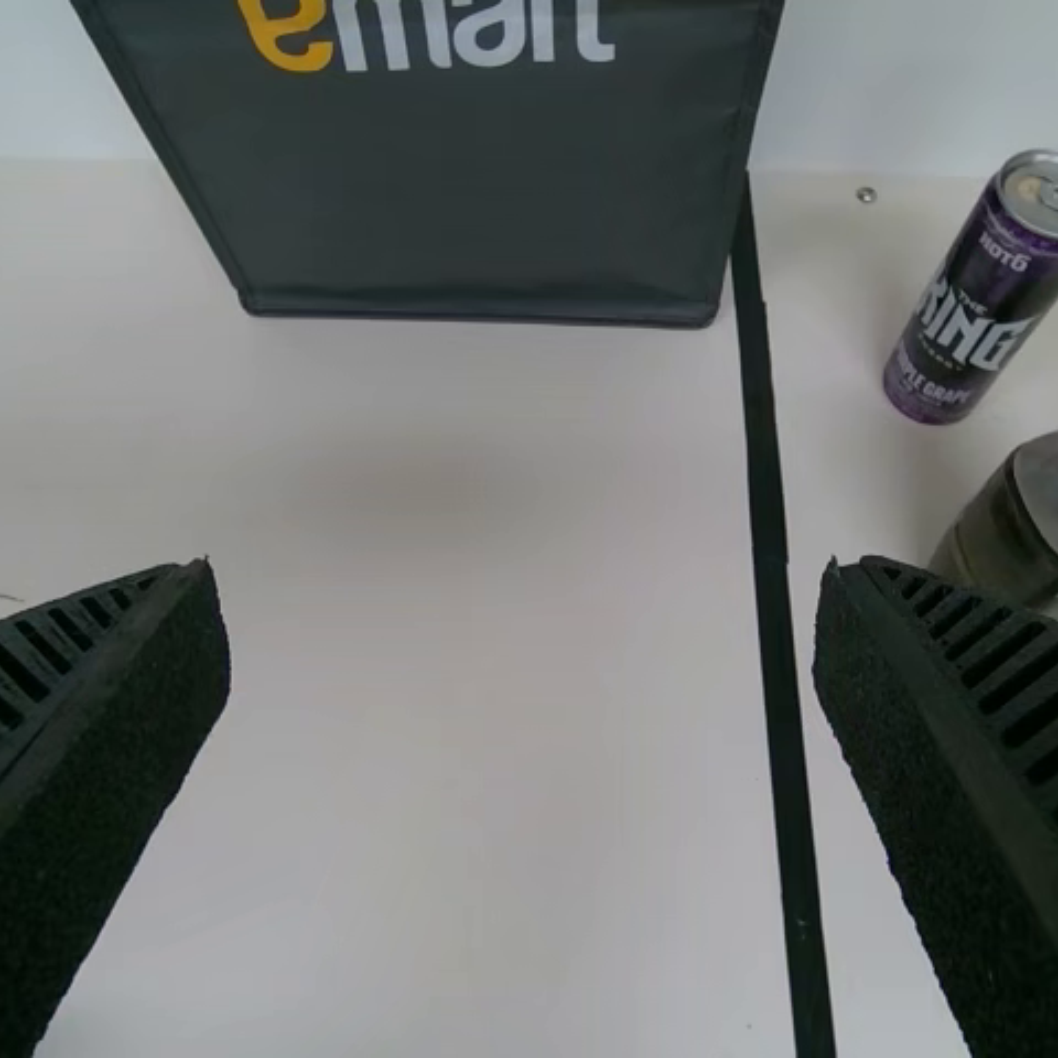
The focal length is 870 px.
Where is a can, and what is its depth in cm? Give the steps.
Pixel: (988, 296)
Opposite edges: (948, 251), (1039, 321)
Size in the image = sqrt((1039 - 948)**2 + (321 - 251)**2) = 115 px
Real size ~ 5.6 cm
Depth = focal length * real size / size in the image = 870 * 5.6 / 115 = 42.4 cm
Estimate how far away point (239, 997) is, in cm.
37.7
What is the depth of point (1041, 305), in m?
0.413
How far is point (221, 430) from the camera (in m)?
0.499
